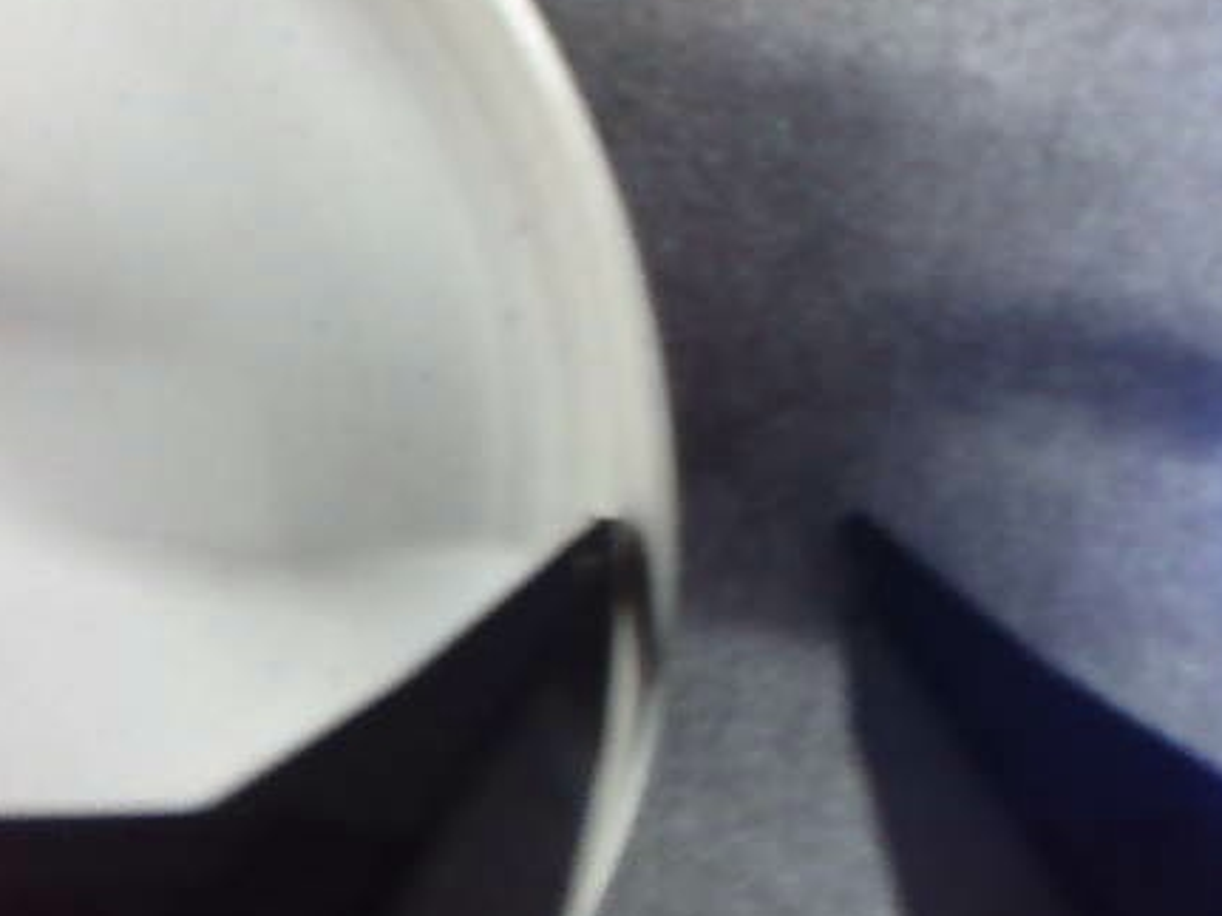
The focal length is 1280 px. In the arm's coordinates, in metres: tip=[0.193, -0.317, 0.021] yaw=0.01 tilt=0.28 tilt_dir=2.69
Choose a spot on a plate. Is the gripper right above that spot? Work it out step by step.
Plate: pixel (140, 239)
Going straight down, the gripper lands at: (760, 509)
Gap right in the image ≈ -0.068 m
Gap up in the image ≈ 0.031 m
Image right, in the arm's axes = (cos(yaw), sin(yaw)) = (cos(0.01), sin(0.01)) = (1.000, 0.010)
Image up, in the arm's axes = (-sin(yaw), cos(yaw)) = (-0.010, 1.000)
Move = gap right * image right + gap up * image up = -0.068 * (1.000, 0.010) + 0.031 * (-0.010, 1.000) = (-0.068, 0.030) m
Goal = tip + move = (0.193, -0.317) + (-0.068, 0.030) = (0.125, -0.287) m
Distance to move = sqrt((-0.068)^2 + 0.030^2) = 0.074 m
Lined up (within 0.02 m)? 0.074 >= 0.02, so no
